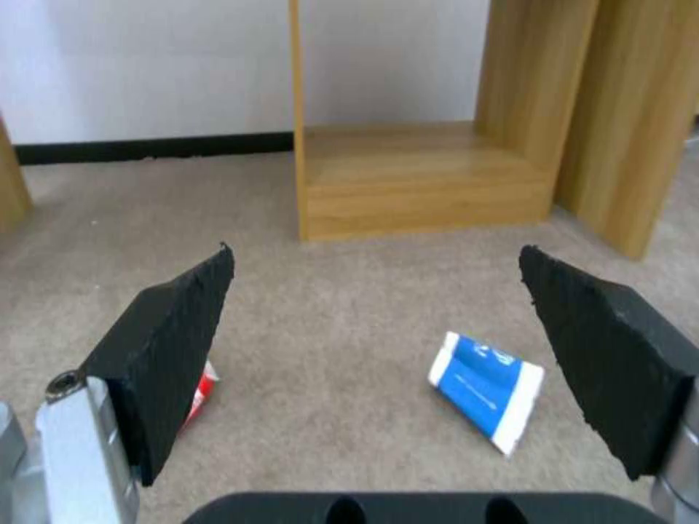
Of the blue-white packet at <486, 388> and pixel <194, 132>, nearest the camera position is the blue-white packet at <486, 388>.
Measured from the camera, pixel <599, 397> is 4 in away.
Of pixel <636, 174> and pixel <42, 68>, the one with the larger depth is pixel <42, 68>.
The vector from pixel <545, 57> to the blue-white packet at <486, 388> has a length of 23 in.
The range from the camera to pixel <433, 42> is 43 in.
